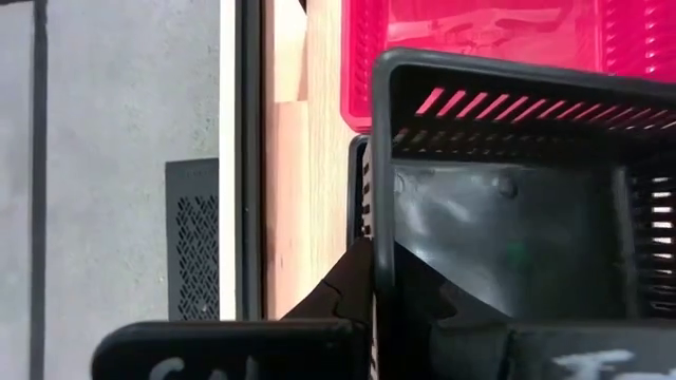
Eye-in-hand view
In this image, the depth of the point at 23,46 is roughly 1372 mm.
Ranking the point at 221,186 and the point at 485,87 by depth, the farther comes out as the point at 221,186.
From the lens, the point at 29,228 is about 1306 mm away.
